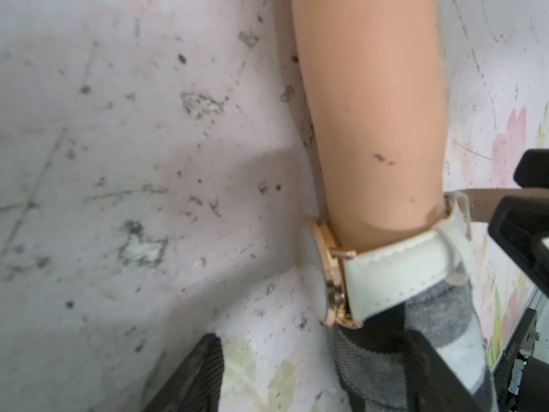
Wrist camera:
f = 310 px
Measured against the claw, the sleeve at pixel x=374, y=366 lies right.
